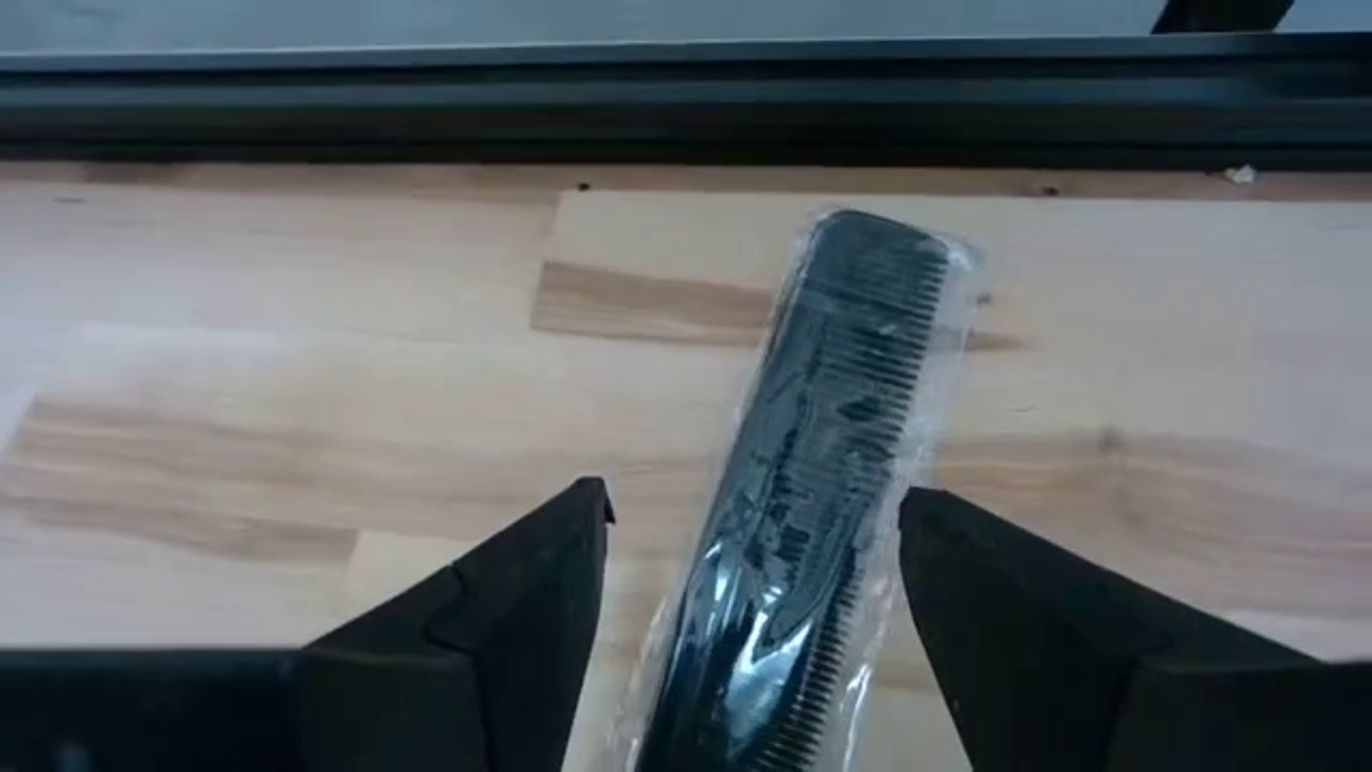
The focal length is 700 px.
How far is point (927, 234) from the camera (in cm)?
15.3
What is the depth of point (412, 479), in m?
0.146
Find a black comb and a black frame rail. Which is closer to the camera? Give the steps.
Black comb: at (751, 689), depth: about 11.8 cm
Black frame rail: at (1173, 99), depth: about 14.8 cm
Comparison: 11.8 < 14.8
Closer: black comb
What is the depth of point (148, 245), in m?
0.184
